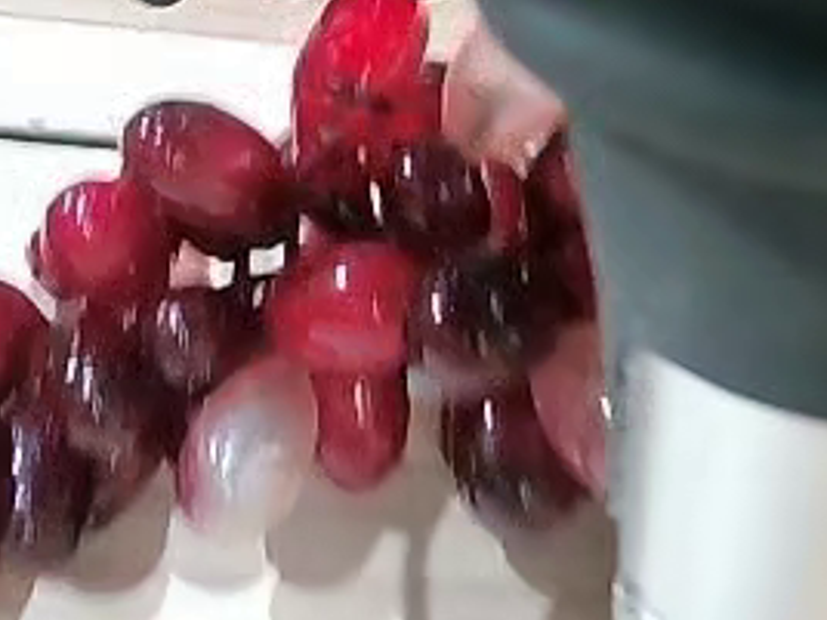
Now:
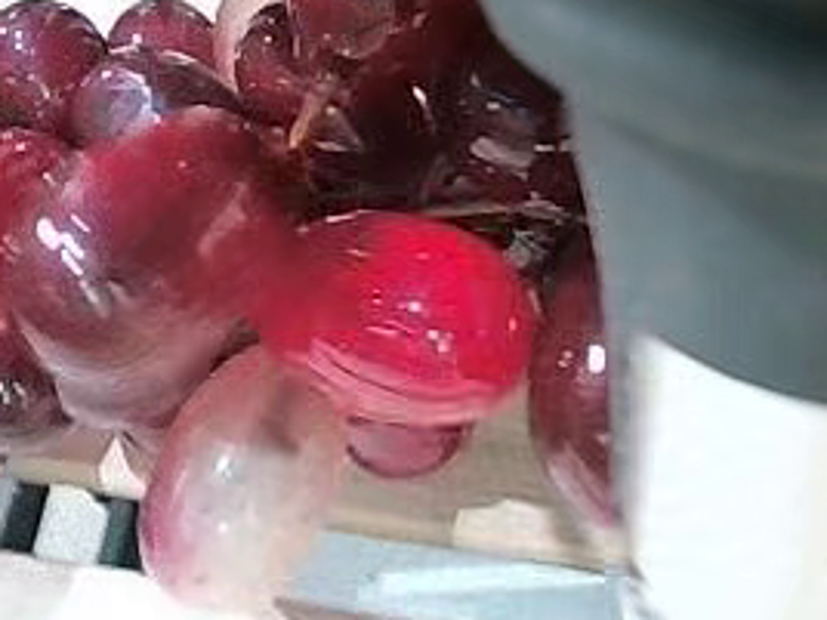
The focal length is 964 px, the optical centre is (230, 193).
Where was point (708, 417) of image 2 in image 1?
on the gripper
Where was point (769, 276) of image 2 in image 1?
on the gripper
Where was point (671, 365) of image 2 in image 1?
on the gripper
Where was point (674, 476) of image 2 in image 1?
on the gripper
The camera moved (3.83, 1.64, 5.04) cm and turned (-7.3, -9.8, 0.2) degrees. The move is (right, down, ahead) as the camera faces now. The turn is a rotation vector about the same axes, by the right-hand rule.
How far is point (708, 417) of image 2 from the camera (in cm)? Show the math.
Match in image 1: it moves with the camera, so can't triangulate
Depth ~ 6.2 cm
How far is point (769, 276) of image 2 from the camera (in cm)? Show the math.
Match in image 1: it moves with the camera, so can't triangulate
Depth ~ 5.5 cm
